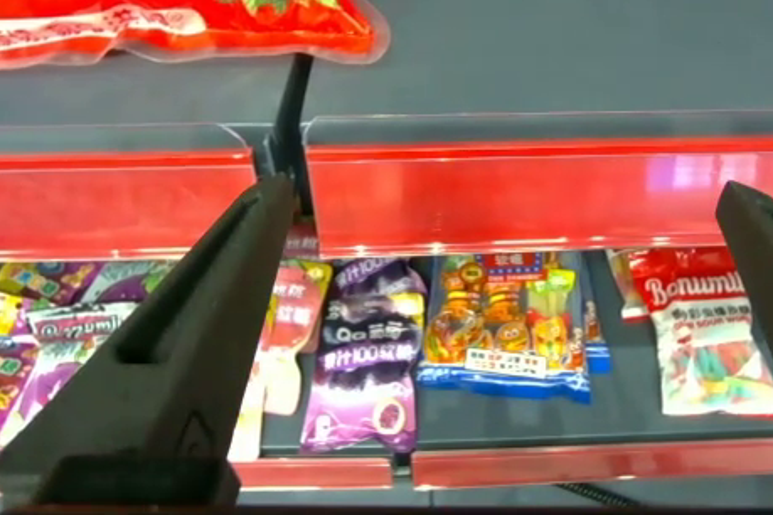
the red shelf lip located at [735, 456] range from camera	48 cm
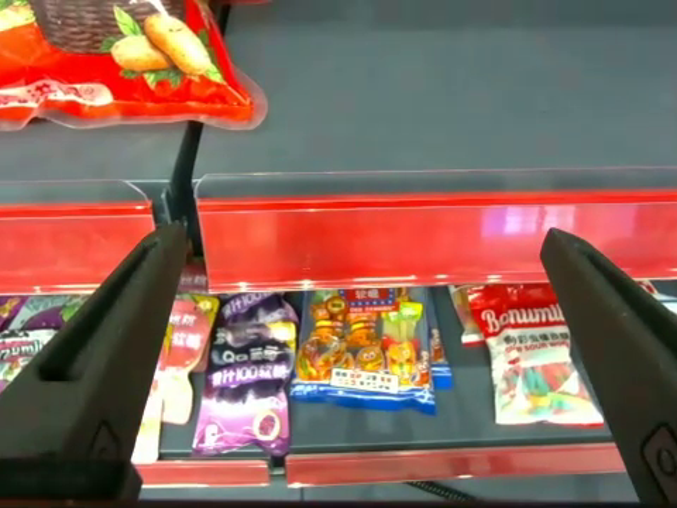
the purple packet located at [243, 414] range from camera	48 cm
